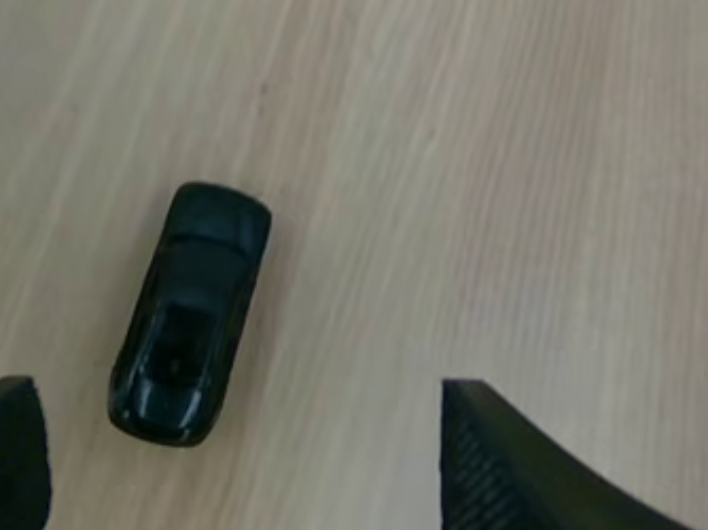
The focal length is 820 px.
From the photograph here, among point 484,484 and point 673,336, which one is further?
point 673,336

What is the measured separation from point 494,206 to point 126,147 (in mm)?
110

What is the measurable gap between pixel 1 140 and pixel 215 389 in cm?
9.1

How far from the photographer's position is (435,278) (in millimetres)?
241

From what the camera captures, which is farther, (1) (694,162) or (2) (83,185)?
(1) (694,162)

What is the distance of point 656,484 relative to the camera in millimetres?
245

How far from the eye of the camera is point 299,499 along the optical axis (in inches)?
8.69

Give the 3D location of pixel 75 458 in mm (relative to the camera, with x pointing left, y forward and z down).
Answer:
(70, 209, 48)

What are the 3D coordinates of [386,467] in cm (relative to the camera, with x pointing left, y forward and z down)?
(-0.9, 22.8, 5.4)

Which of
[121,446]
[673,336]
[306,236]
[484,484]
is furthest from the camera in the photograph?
[673,336]

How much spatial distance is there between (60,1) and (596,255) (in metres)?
0.178

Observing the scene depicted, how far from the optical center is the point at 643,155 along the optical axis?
0.874ft

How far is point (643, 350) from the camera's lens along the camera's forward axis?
253 mm

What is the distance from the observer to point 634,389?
0.819 ft

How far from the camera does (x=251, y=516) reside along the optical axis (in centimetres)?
21.7

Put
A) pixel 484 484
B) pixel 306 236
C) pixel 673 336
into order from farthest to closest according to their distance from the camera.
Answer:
pixel 673 336 → pixel 306 236 → pixel 484 484

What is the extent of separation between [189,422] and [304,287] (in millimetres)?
52

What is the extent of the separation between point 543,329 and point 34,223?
0.147 meters

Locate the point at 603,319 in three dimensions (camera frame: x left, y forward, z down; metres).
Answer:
(-0.075, 0.251, 0.016)

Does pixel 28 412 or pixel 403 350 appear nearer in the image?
pixel 28 412

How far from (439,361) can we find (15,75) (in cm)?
14.4

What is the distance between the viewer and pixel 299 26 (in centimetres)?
24.7

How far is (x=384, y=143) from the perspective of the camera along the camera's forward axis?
24.6 cm
